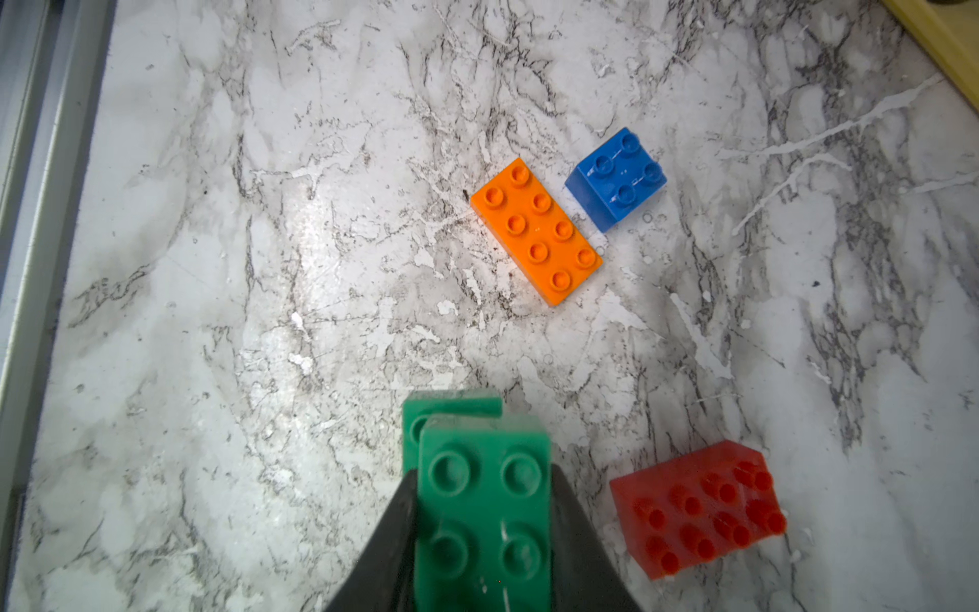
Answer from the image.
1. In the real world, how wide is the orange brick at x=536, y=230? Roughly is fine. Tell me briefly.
3 centimetres wide.
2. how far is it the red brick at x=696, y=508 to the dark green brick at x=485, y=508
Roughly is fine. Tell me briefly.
12 centimetres
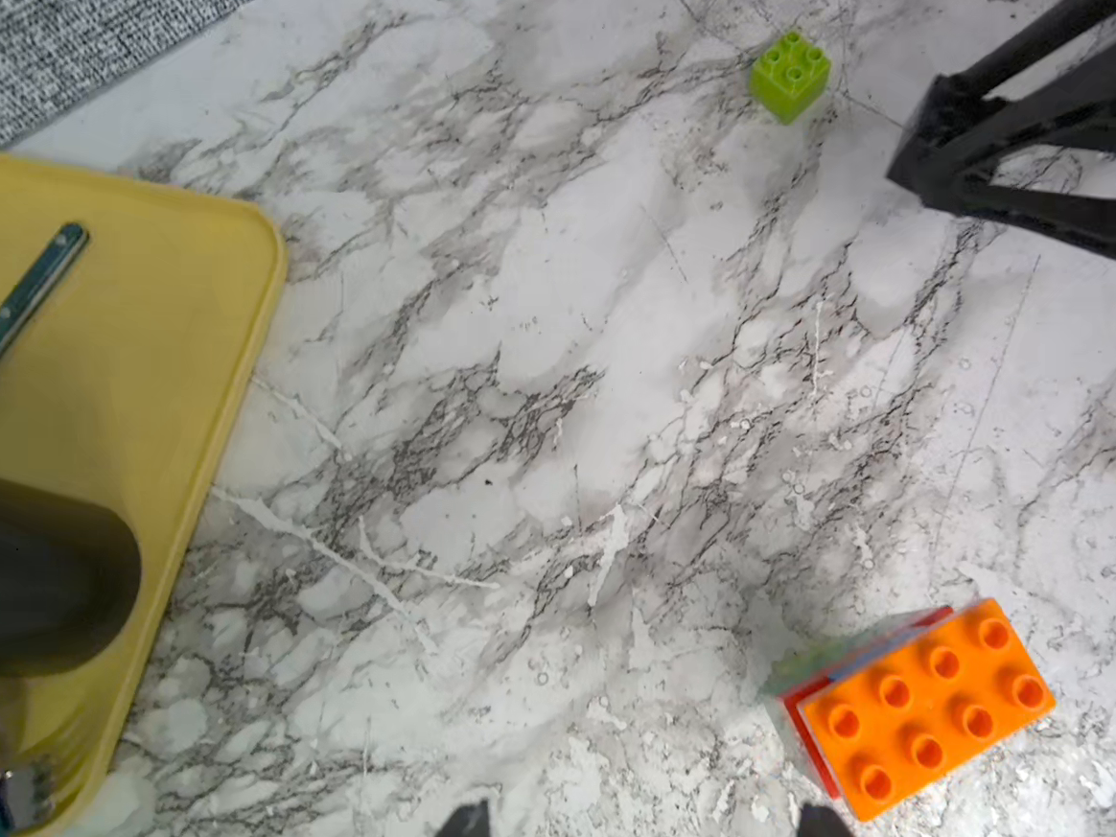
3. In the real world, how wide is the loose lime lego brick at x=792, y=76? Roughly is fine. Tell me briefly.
4 centimetres wide.
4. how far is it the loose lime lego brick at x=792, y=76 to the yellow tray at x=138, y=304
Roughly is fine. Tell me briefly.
36 centimetres
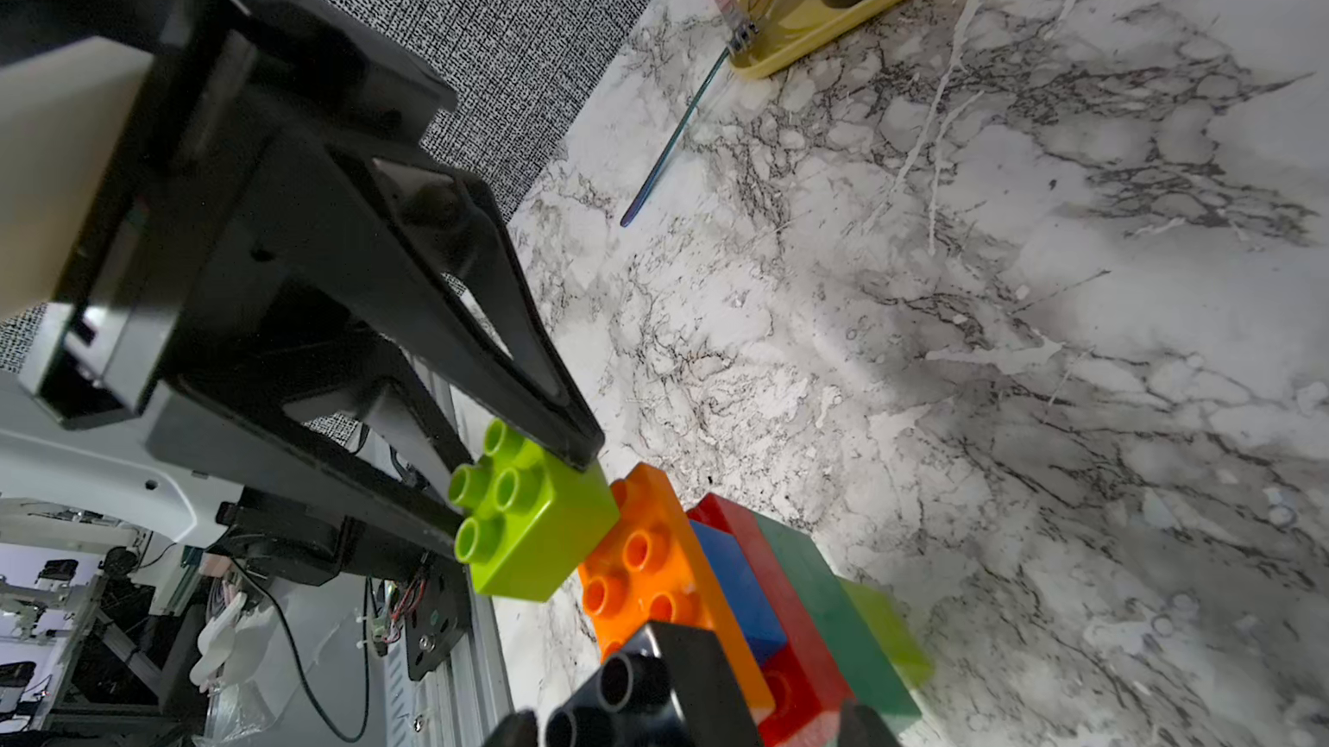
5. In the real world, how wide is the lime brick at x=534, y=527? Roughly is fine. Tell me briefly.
3 centimetres wide.
